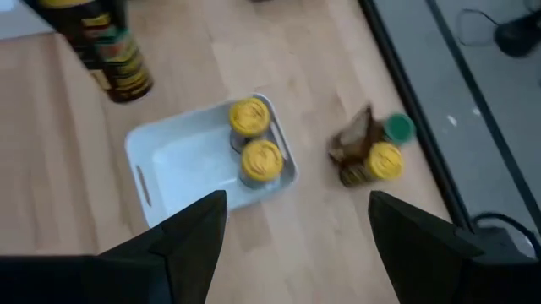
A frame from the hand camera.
Measured side to side, is the lid seen at (262, 155) larger than 9.1 cm? (yes/no)
No
Depth reading at the jar seen at (382, 165) in centimeters? Roughly is fine.
34 cm
How far does the lid seen at (262, 155) lie from the point of view of this shot in centimeters? Roughly is fine.
32 cm
